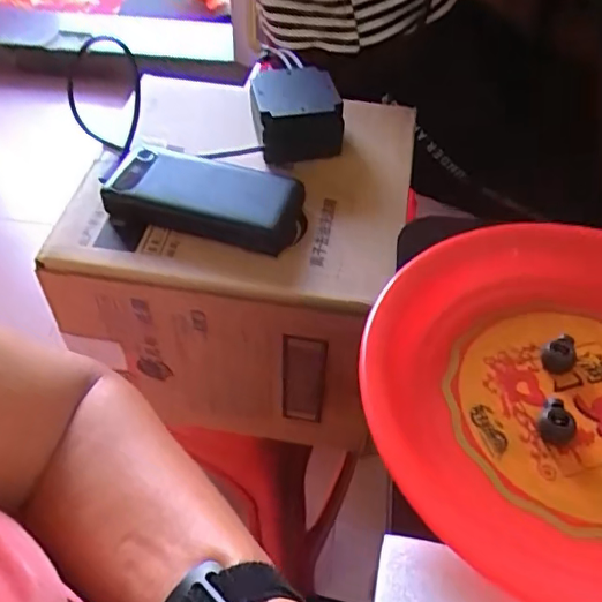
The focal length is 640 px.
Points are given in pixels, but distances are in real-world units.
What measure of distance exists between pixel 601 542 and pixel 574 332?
12.1 cm

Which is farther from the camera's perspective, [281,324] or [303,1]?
[303,1]

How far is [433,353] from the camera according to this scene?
0.344 meters

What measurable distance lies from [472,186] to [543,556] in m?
0.662

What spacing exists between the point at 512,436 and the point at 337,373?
9.35 inches

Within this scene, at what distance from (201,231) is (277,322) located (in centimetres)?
9.4

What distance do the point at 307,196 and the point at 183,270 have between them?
0.418 feet

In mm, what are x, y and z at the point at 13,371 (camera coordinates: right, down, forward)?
(-135, 33, 301)

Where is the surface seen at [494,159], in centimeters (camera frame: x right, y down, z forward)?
(32.5, -23.8, 108.0)

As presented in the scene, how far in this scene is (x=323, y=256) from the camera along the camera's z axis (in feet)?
1.655

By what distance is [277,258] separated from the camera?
0.499m

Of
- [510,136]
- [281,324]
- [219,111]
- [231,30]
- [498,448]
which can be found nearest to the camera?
[498,448]

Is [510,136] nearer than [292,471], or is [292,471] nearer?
[292,471]

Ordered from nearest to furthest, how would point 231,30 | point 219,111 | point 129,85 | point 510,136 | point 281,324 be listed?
1. point 281,324
2. point 219,111
3. point 510,136
4. point 129,85
5. point 231,30

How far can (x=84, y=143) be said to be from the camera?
1.974m

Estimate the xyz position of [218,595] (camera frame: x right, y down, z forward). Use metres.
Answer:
(-0.031, 0.111, 0.243)

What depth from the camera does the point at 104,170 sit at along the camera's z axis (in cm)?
57.8

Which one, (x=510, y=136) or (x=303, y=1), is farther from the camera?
(x=510, y=136)

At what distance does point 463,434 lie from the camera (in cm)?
31.9

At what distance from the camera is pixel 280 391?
57.9 cm

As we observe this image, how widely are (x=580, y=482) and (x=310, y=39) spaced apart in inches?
23.13

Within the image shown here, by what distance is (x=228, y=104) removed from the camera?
62.8cm

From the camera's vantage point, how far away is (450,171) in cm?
84.9
